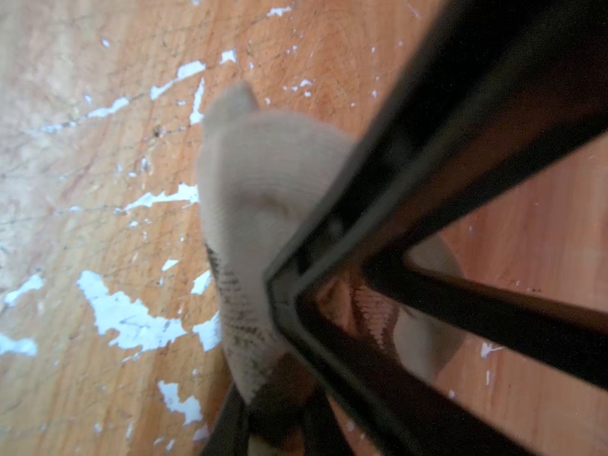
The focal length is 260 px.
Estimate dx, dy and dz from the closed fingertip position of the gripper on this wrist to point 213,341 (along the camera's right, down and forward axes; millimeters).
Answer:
(-24, -6, 5)

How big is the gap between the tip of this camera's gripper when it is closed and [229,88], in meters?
0.10

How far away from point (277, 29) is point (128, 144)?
0.08 m

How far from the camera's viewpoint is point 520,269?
0.22m

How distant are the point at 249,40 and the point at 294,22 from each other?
0.080ft

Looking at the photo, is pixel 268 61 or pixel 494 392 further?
pixel 494 392

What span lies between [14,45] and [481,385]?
0.974ft

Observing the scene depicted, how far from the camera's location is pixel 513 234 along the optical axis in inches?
8.50

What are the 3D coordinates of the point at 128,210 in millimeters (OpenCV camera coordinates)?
(-61, -6, 81)

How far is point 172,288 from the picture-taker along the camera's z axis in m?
0.09

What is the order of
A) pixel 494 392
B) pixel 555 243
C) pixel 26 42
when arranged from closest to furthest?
pixel 26 42, pixel 494 392, pixel 555 243

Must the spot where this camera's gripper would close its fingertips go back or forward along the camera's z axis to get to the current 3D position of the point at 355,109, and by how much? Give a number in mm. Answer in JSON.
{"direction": "forward", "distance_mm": 36}

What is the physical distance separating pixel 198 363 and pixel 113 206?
63 millimetres

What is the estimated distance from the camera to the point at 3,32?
0.204 ft

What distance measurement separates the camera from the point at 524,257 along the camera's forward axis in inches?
8.92

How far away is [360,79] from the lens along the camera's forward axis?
0.13 m

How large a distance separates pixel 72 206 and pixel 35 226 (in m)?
0.01

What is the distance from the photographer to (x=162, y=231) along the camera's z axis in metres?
0.09

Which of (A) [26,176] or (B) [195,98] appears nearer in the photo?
(A) [26,176]

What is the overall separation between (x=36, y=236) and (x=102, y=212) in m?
0.02

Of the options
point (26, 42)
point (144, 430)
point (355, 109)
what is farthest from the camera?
point (355, 109)

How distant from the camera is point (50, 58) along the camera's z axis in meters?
0.07

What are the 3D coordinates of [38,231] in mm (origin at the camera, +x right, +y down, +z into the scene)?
(-81, 1, 69)

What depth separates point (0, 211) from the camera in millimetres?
64

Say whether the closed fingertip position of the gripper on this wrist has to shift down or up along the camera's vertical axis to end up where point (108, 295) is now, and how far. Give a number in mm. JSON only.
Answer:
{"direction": "up", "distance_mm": 26}

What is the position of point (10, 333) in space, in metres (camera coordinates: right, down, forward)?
(-0.088, 0.030, 0.067)

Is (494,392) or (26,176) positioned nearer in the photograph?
(26,176)
